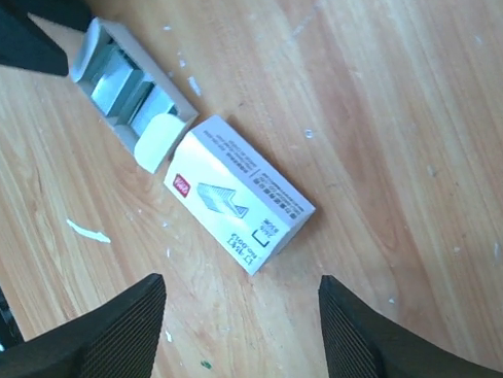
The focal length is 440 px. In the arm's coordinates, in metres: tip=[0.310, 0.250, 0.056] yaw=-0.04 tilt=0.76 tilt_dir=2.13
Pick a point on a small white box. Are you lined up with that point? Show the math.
Small white box: at (248, 206)
Where the gripper would land if lowered straight down: (278, 260)
Offset right in the picture ≈ -0.008 m
Offset up in the picture ≈ 0.023 m
Picture right, in the arm's axes = (cos(yaw), sin(yaw)) = (cos(-0.04), sin(-0.04)) = (0.999, -0.040)
Picture up, in the arm's axes = (-sin(yaw), cos(yaw)) = (0.040, 0.999)
Move = offset right × picture right + offset up × picture up = -0.008 × (0.999, -0.040) + 0.023 × (0.040, 0.999) = (-0.007, 0.023) m
Target = tip + move = (0.310, 0.250) + (-0.007, 0.023) = (0.303, 0.273) m
Length of the move = √((-0.007)² + 0.023²) = 0.024 m
Lined up (within 0.02 m)? 0.024 ≥ 0.02, so no
